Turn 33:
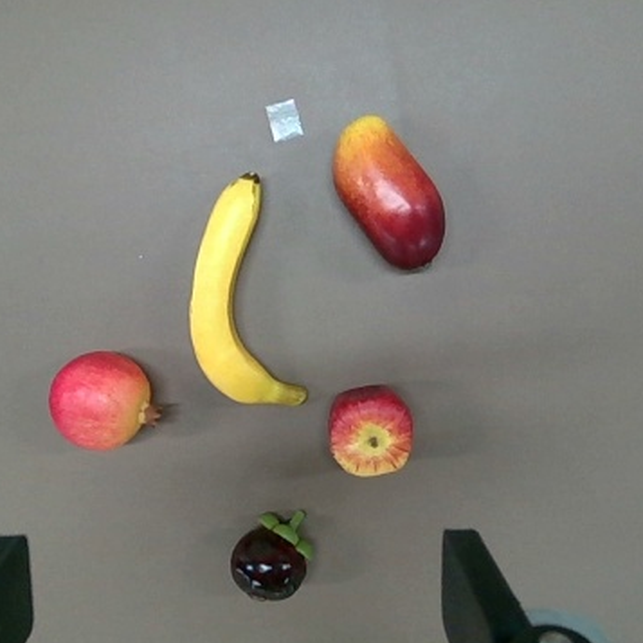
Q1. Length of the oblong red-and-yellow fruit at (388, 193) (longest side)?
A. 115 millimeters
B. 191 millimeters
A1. A

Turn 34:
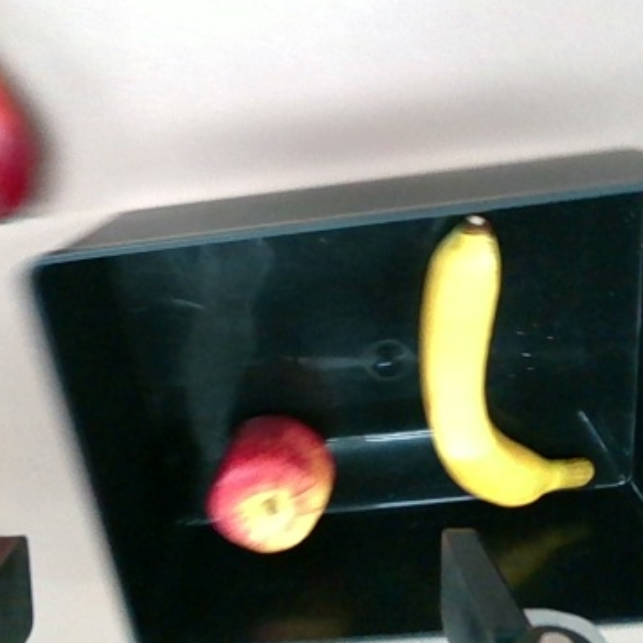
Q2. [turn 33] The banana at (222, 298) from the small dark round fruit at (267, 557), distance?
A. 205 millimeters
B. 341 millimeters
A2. A

